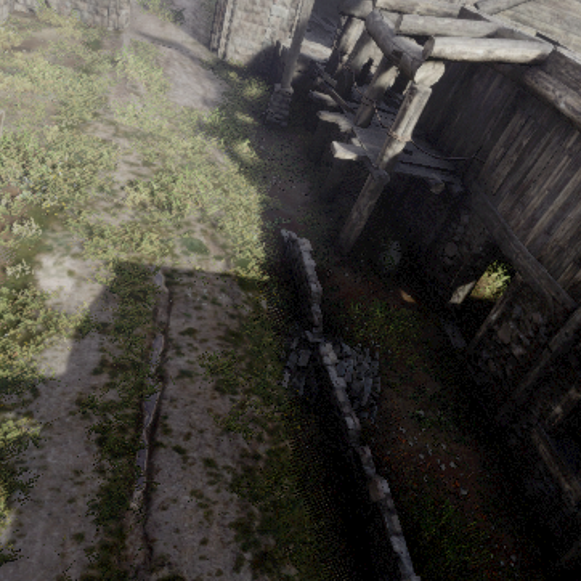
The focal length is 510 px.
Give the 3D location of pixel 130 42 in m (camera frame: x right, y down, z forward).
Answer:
(-5.50, -8.54, 18.21)

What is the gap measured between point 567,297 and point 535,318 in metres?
0.75

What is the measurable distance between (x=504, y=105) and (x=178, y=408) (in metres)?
8.98

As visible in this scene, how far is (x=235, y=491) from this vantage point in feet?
22.8

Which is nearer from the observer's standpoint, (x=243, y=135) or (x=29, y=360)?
(x=29, y=360)

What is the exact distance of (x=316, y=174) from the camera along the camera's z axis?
1537 cm

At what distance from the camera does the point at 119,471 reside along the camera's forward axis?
6836mm

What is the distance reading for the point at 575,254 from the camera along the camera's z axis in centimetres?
846

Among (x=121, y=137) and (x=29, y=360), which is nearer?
(x=29, y=360)

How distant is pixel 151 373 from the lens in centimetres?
821

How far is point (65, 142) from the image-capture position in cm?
1235

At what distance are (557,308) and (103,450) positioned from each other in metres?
7.40

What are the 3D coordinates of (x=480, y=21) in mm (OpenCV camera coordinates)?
(4358, -6131, 11782)

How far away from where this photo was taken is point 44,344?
8.01 m

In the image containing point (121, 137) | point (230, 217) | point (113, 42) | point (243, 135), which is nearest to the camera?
point (230, 217)

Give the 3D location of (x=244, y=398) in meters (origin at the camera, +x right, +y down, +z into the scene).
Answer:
(-0.73, 1.76, 8.30)

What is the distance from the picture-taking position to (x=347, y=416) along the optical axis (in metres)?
7.94

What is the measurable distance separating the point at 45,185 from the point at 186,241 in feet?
10.6

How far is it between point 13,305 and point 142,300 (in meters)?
2.01

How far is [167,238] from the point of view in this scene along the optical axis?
1092 cm

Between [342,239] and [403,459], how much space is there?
5651mm

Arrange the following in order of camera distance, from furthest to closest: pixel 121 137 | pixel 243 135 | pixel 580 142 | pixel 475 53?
pixel 243 135 > pixel 121 137 > pixel 475 53 > pixel 580 142

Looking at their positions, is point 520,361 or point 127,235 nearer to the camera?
point 520,361
